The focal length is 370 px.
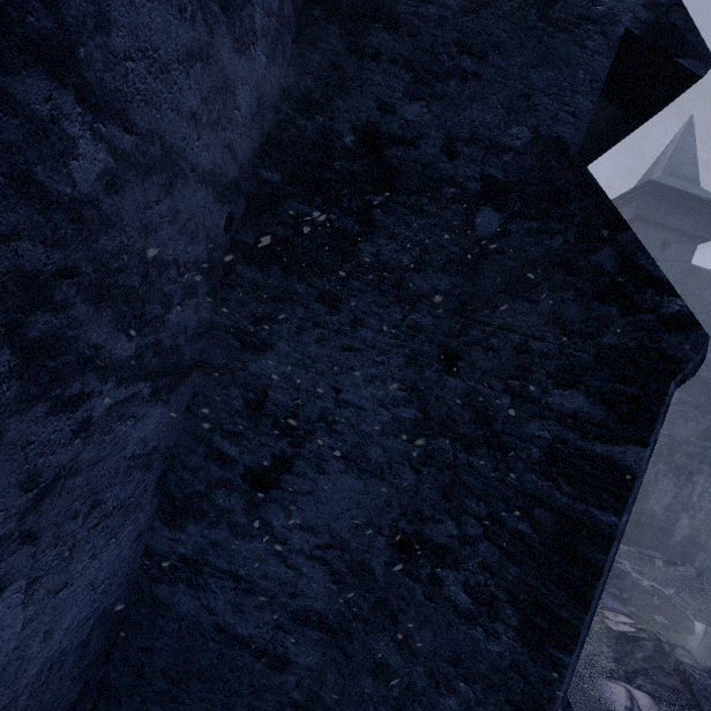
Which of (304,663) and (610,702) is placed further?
(610,702)

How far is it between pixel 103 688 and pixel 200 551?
1.63 metres

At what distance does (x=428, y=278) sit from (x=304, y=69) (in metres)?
1.96

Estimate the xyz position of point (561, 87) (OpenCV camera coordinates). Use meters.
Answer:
(1.60, -2.08, 2.84)

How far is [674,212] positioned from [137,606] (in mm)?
24042

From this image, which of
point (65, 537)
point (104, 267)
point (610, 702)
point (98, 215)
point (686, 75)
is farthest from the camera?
point (610, 702)

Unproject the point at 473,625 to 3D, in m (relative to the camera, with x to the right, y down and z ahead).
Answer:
(0.82, 1.87, 2.55)

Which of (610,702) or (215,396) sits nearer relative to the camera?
(215,396)

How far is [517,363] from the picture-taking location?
2639 millimetres

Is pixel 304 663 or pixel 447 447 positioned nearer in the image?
pixel 447 447

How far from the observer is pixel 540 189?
2711mm

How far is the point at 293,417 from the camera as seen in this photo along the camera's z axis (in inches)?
124

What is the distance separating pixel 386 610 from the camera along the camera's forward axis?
2969 mm

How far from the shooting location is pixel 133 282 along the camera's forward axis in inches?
81.3

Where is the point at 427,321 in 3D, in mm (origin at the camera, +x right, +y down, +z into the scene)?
(593, -278, 3018)

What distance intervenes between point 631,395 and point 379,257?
197cm

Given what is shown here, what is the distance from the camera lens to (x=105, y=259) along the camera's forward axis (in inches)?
71.8

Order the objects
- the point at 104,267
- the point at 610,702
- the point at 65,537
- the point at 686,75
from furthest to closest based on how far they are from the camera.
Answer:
the point at 610,702 → the point at 686,75 → the point at 65,537 → the point at 104,267

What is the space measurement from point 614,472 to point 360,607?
7.48 ft

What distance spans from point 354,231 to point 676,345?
227cm

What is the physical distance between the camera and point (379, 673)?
2921mm

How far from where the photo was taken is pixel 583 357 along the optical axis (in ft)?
7.77

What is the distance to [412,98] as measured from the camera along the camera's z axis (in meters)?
2.93
